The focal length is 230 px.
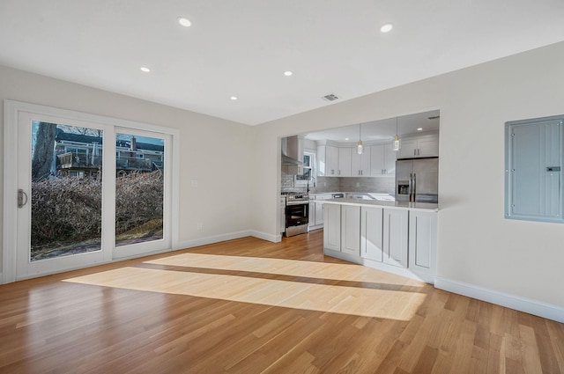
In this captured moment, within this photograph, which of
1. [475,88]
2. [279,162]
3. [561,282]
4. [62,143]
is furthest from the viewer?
[279,162]

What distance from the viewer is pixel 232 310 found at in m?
2.29

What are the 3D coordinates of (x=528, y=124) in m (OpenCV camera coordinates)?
(2.43, -0.62, 2.29)

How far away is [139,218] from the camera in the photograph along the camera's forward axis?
3910 millimetres

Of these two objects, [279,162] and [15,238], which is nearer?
[15,238]

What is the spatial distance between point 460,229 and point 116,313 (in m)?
3.73

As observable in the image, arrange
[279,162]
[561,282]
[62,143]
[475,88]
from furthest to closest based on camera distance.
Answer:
1. [279,162]
2. [62,143]
3. [475,88]
4. [561,282]

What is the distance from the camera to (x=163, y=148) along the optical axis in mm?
4164

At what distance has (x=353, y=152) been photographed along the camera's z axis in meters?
7.38

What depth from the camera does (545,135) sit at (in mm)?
2213

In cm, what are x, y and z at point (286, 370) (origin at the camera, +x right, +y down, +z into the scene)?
(3, 122, 155)

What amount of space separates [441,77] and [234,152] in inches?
151

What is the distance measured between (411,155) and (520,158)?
3.79 metres

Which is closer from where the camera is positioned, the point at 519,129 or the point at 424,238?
the point at 519,129

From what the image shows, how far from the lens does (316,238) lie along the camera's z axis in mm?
5371

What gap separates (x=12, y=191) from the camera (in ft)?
9.30

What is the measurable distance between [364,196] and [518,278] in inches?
197

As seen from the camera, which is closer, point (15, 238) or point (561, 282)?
point (561, 282)

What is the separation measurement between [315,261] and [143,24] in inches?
140

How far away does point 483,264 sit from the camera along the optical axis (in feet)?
8.33

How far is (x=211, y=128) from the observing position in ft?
15.6

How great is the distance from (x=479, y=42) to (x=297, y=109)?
2.60 meters

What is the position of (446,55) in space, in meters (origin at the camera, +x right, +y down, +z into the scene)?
(1.68, -1.36, 2.39)
